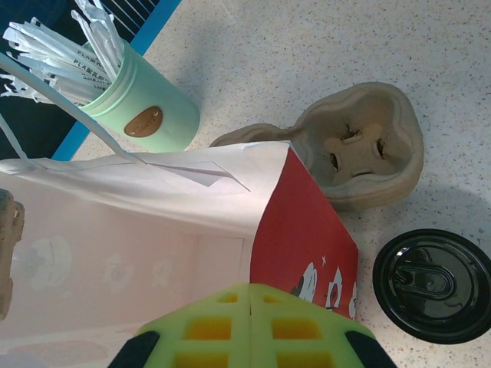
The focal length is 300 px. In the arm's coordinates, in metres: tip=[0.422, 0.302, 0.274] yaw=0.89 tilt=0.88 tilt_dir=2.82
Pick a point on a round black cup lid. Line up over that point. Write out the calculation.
Round black cup lid: at (432, 275)
Spot straight below the gripper: (346, 296)
Error right in the picture ≈ 0.078 m
Error up in the picture ≈ 0.016 m
Picture right, in the arm's axes = (cos(yaw), sin(yaw)) = (cos(0.89), sin(0.89)) = (0.629, 0.777)
Picture up, in the arm's axes = (-sin(yaw), cos(yaw)) = (-0.777, 0.629)
Move = error right * picture right + error up * picture up = 0.078 * (0.629, 0.777) + 0.016 * (-0.777, 0.629) = (0.037, 0.071) m
Goal = tip + move = (0.422, 0.302) + (0.037, 0.071) = (0.459, 0.373) m
Length of the move = sqrt(0.037^2 + 0.071^2) = 0.080 m
Lined up before the move (within 0.02 m)? 0.080 >= 0.02, so no
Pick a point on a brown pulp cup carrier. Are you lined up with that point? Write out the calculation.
Brown pulp cup carrier: at (357, 139)
Spot straight below the gripper: (346, 296)
Error right in the picture ≈ 0.035 m
Error up in the picture ≈ 0.149 m
Picture right, in the arm's axes = (cos(yaw), sin(yaw)) = (cos(0.89), sin(0.89)) = (0.629, 0.777)
Picture up, in the arm's axes = (-sin(yaw), cos(yaw)) = (-0.777, 0.629)
Move = error right * picture right + error up * picture up = 0.035 * (0.629, 0.777) + 0.149 * (-0.777, 0.629) = (-0.094, 0.121) m
Goal = tip + move = (0.422, 0.302) + (-0.094, 0.121) = (0.328, 0.423) m
Length of the move = sqrt((-0.094)^2 + 0.121^2) = 0.153 m
Lined up (within 0.02 m)? 0.153 >= 0.02, so no
